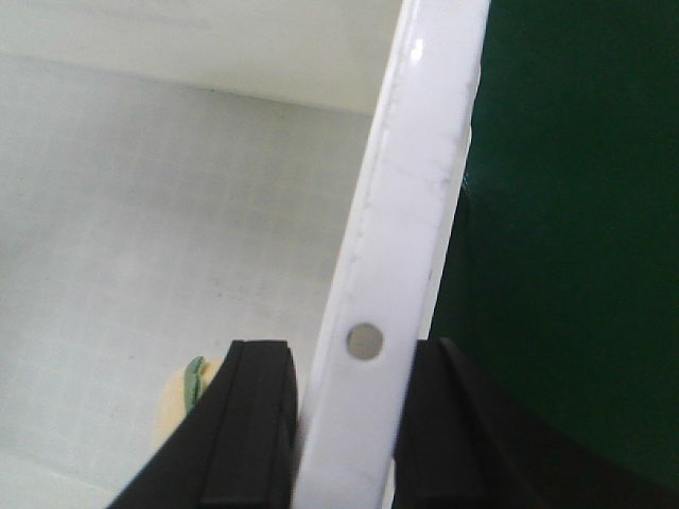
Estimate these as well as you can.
Q1. The point at (210,470): less than 50 millimetres from camera? (Y/N)
A1. N

Q2. what is distance between the point at (541,29) and the point at (210,470)
Don't use digits.
A2. three hundred ninety-five millimetres

Q3. What's the camera's distance to the point at (111,74)? Don't use digits.
A3. three hundred eighty millimetres

Q4. How much farther from the camera is the point at (132,86) than the point at (280,378)? Don't use digits.
A4. two hundred seventy-seven millimetres

Q5. Is the point at (255,221) more than 500 millimetres from where the picture was taken? (Y/N)
A5. N

Q6. How far does the point at (613,81) lie from the point of view of this shot? Don't use digits.
A6. three hundred sixty-eight millimetres

